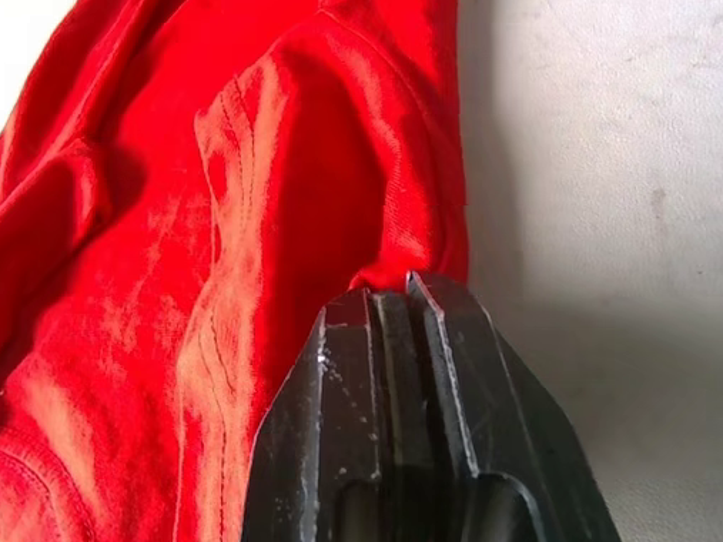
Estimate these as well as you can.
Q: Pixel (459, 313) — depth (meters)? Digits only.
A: 0.078
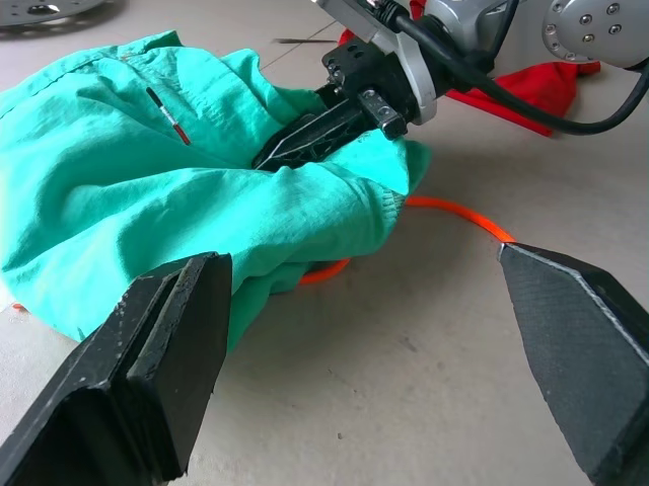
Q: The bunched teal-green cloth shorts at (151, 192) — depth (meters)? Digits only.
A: 0.174
